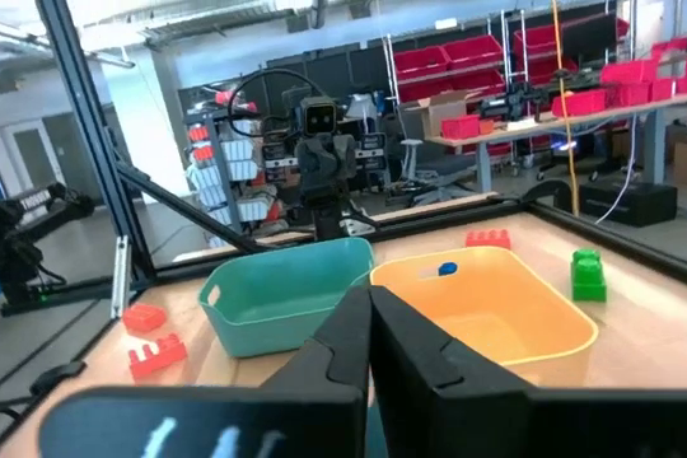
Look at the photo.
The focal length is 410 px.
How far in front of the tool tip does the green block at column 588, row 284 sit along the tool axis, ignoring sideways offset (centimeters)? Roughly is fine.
29
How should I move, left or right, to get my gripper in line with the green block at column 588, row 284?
right
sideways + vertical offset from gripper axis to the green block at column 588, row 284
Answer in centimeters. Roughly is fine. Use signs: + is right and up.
(26, -15)
